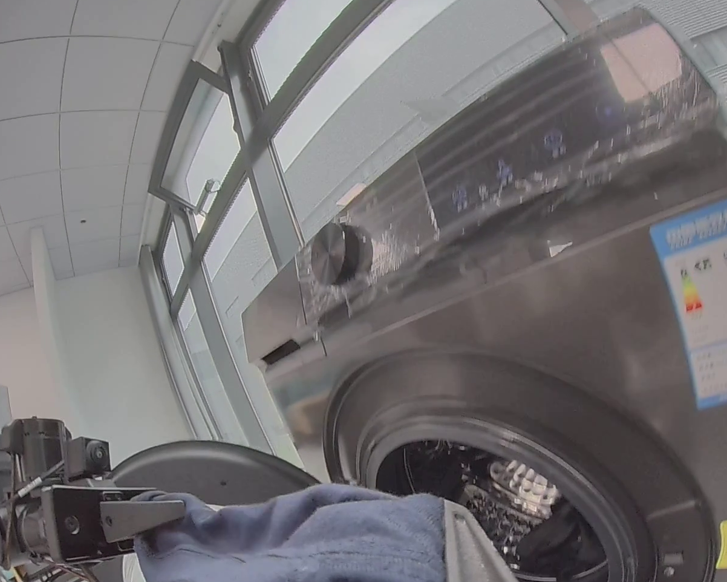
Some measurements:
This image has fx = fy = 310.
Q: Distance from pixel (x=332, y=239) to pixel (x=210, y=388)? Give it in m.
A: The estimated distance from pixel (x=332, y=239) to pixel (x=210, y=388) is 3.60 m.
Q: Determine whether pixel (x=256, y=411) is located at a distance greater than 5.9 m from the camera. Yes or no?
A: No.
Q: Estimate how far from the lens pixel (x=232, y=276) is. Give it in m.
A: From the lens, pixel (x=232, y=276) is about 2.36 m away.
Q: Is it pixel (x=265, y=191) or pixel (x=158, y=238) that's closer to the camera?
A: Comparing how far pixel (x=265, y=191) and pixel (x=158, y=238) are from the camera, the nearer is pixel (x=265, y=191).
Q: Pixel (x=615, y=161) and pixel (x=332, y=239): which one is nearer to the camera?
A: Between pixel (x=615, y=161) and pixel (x=332, y=239), the one closer to the camera is pixel (x=615, y=161).
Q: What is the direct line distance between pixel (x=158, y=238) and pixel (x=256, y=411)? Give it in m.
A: Between pixel (x=158, y=238) and pixel (x=256, y=411), the distance is 2.60 m.
